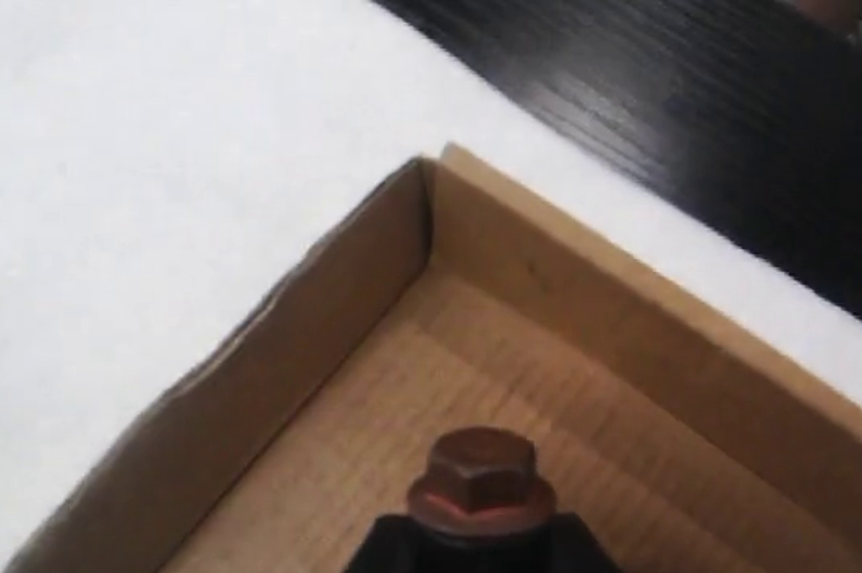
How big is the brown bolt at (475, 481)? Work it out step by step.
Real size ≈ 1.8 cm
Edge pixels: (415, 481), (545, 481)
Size in the image = 545 − 415 = 130 px
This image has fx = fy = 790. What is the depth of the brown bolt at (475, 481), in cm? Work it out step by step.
Distance = focal length × real size ÷ size in the image = 790 × 1.8 ÷ 130 = 10.9 cm
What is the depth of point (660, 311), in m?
0.148
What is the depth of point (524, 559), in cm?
10.3
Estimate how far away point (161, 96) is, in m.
0.200
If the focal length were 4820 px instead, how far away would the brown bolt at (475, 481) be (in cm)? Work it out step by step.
Distance = focal length × real size ÷ size in the image = 4820 × 1.8 ÷ 130 = 66.7 cm
